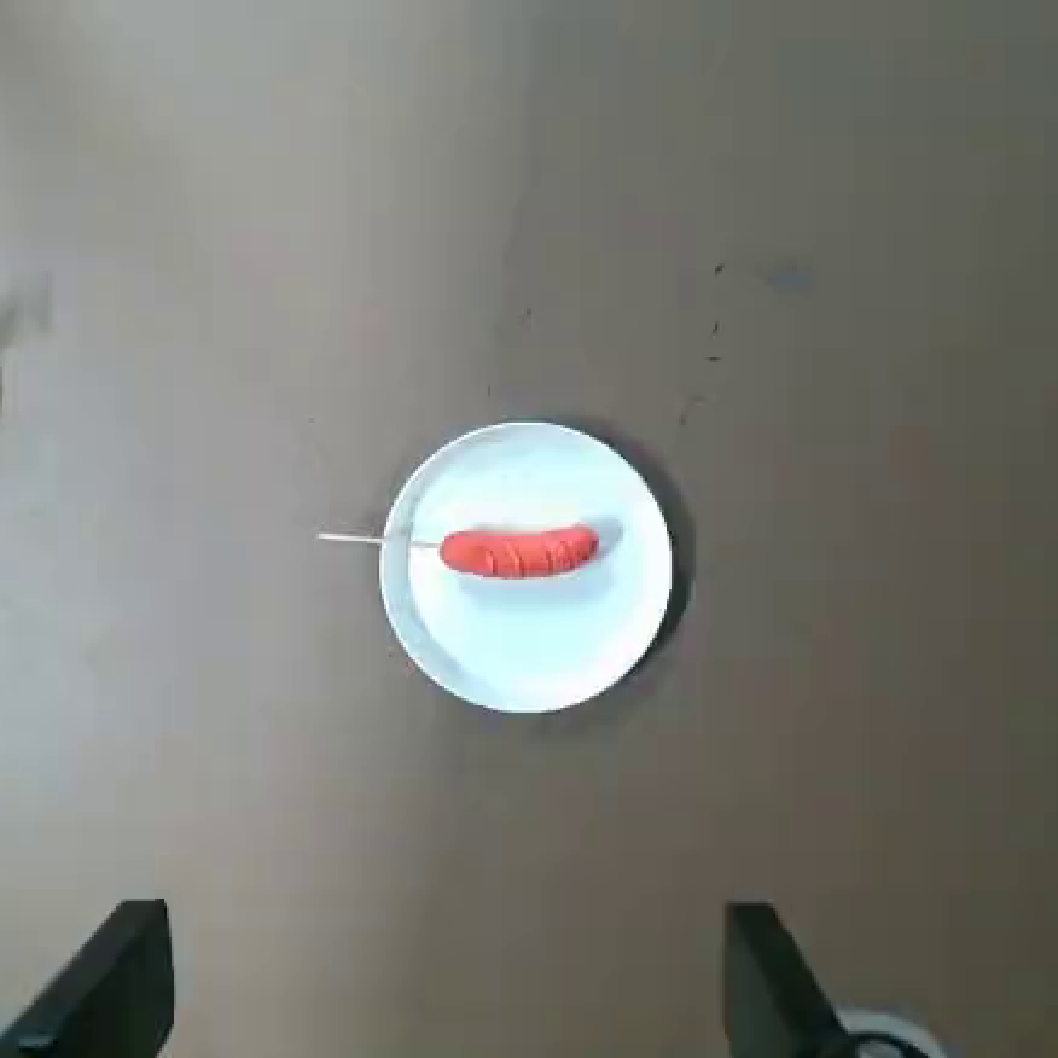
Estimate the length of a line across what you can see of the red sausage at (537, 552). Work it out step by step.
Real size ≈ 9.4 cm
Opposite edges: (443, 558), (595, 549)
Size in pixels = √((595 − 443)² + (558 − 549)²) = 152 px
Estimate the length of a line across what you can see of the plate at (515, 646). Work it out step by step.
Real size ≈ 18.4 cm
Opposite edges: (525, 423), (525, 711)
Size in pixels = 711 − 423 = 288 px
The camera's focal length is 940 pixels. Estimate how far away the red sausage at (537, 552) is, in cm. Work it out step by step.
Depth = focal length × real size ÷ size in pixels = 940 × 9.4 ÷ 152 = 58.1 cm
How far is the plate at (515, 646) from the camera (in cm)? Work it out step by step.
Depth = focal length × real size ÷ size in pixels = 940 × 18.4 ÷ 288 = 60.1 cm
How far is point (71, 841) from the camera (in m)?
0.64
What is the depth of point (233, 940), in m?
0.64
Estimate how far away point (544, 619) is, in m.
0.61
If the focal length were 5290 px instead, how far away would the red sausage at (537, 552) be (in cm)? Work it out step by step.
Depth = focal length × real size ÷ size in pixels = 5290 × 9.4 ÷ 152 = 327.1 cm
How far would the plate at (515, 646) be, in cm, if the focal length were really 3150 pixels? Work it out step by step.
Depth = focal length × real size ÷ size in pixels = 3150 × 18.4 ÷ 288 = 201.2 cm
